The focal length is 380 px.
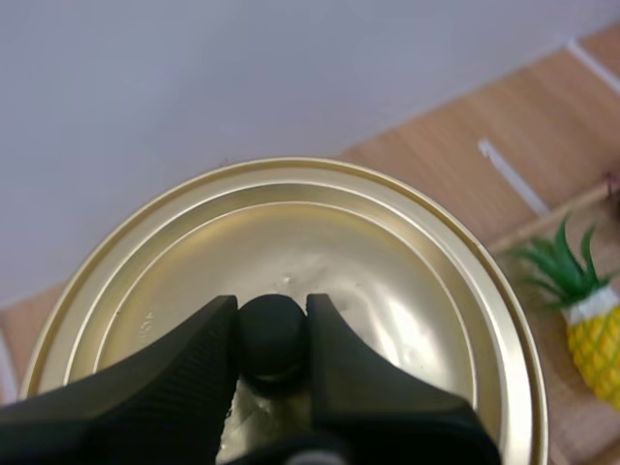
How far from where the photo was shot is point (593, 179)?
0.340 meters

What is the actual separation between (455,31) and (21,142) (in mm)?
310

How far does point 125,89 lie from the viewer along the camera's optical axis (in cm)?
20.3

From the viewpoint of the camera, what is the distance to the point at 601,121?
1.203 feet

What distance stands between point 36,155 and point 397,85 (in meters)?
0.268

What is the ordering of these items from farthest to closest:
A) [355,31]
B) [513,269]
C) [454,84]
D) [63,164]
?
[454,84], [513,269], [355,31], [63,164]

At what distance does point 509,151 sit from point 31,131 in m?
0.371

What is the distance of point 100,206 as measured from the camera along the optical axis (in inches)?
10.66

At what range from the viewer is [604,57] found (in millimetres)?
400

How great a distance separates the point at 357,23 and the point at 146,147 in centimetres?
16.0

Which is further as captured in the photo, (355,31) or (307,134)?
(307,134)

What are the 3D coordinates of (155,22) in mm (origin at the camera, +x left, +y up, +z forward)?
(78, 101, 181)

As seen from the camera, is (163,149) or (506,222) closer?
(163,149)

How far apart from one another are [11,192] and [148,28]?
133 mm

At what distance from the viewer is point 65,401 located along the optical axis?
57mm

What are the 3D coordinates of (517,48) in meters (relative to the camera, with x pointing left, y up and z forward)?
(-0.198, 0.180, 0.369)

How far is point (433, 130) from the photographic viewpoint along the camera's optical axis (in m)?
0.371

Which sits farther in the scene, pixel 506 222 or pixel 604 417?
pixel 506 222

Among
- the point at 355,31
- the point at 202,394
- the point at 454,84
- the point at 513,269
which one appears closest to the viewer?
the point at 202,394

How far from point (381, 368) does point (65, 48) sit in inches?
7.74

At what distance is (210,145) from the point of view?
27.4cm

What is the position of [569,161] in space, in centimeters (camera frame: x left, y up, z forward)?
(-23.6, 6.5, 34.9)

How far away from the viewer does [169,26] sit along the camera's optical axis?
18.5 centimetres
